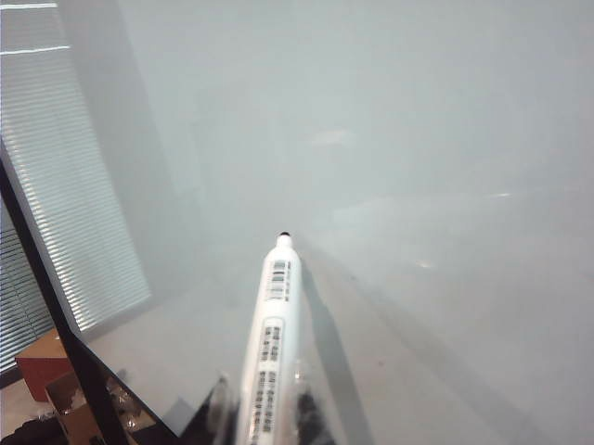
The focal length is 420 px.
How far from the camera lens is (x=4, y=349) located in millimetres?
1866

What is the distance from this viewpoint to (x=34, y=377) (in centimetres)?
183.2

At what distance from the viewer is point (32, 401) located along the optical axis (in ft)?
6.167

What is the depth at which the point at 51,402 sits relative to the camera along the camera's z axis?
5.342 ft

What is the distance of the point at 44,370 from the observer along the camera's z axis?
1.797 m

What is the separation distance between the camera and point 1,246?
1.869 meters
